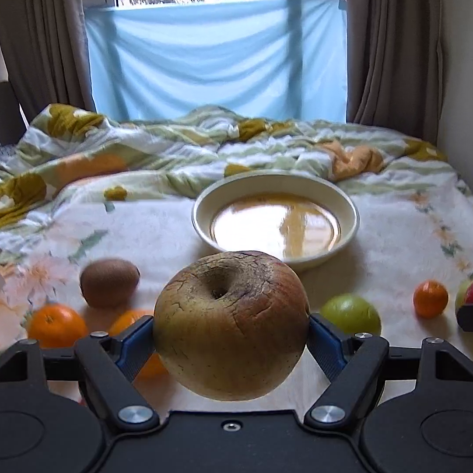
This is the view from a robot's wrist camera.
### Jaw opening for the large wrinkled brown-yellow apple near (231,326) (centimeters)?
6.2

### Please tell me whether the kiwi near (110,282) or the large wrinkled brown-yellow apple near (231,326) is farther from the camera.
kiwi

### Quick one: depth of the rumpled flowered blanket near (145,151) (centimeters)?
98.1

